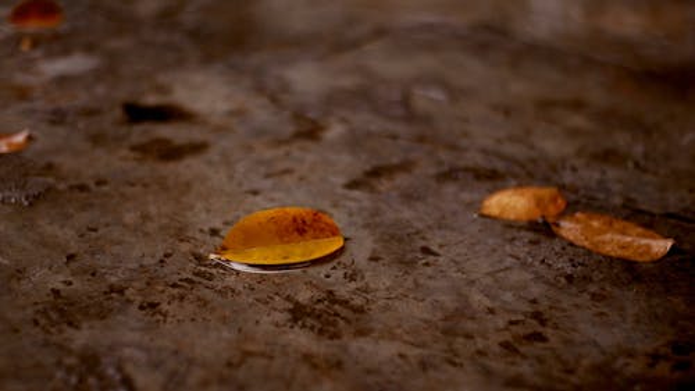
For this image, determine the depth of the small leaf fragment @ (281, 238). Measure in mm. No need to be exact.
398
How far off is the spot at pixel (469, 128) from whoever took this picture? Measure in mm. No need to be exact.
527
Estimate the camera's range to the spot at pixel (692, 324). Measure in mm. No need to be exact.
378
How far back from the lens is the spot at pixel (4, 114)? Measure in mm. No need to be exact.
511
How far away from the viewer does the spot at pixel (414, 188) sit? Measure in mm. No need to be exact.
463
